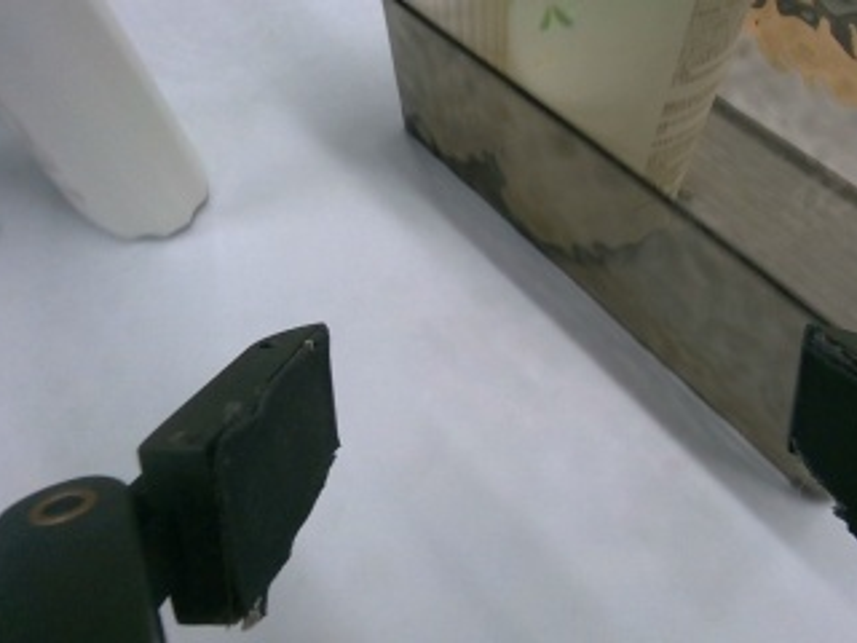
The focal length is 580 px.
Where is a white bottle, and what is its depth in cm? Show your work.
Pixel: (44, 54)
Edges: (30, 141), (134, 57)
Span in the image = √((134 - 30)² + (141 - 57)²) = 134 px
Actual span ≈ 4.8 cm
Distance from the camera = focal length × actual span / span in the image = 580 × 4.8 / 134 = 20.8 cm
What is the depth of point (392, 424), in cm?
21.7
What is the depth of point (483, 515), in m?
0.200
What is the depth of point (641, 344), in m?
0.234
